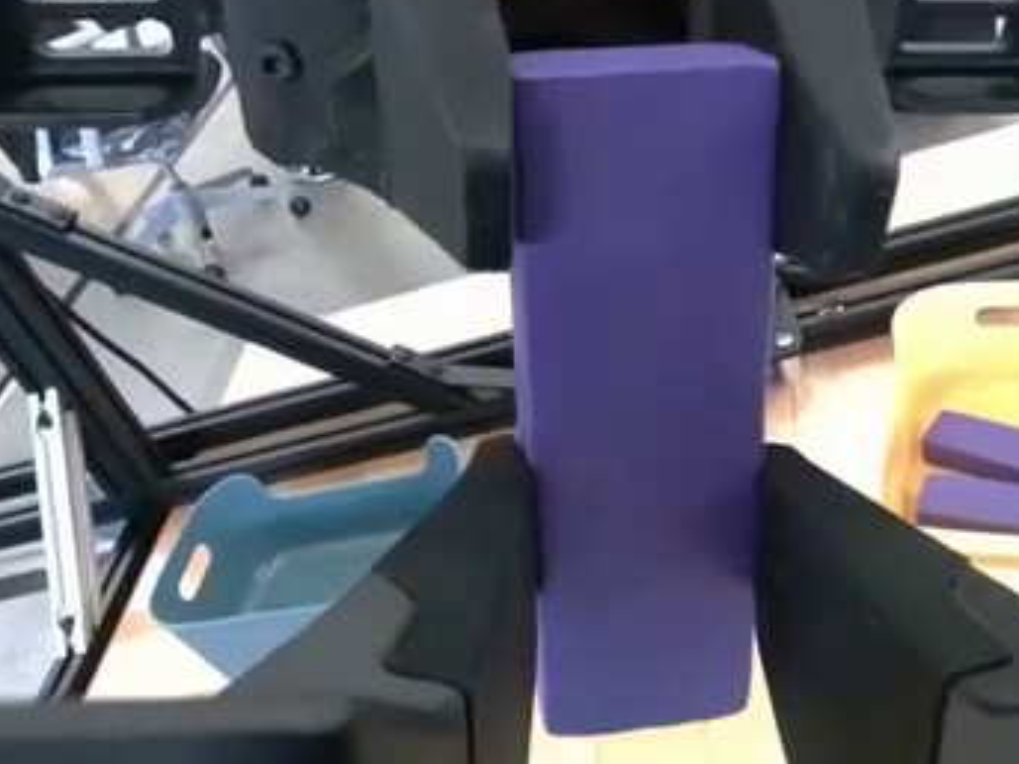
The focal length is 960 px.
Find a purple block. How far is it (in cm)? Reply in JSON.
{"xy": [643, 120], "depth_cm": 8.7}
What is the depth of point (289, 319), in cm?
54.2
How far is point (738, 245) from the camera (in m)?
0.091
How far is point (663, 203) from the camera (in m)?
0.089
